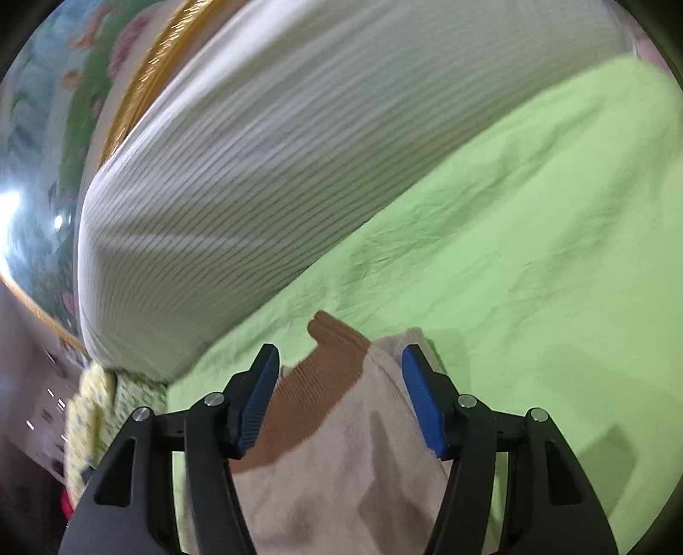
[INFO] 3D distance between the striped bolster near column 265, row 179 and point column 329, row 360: 18.5 cm
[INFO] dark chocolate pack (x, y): Not visible
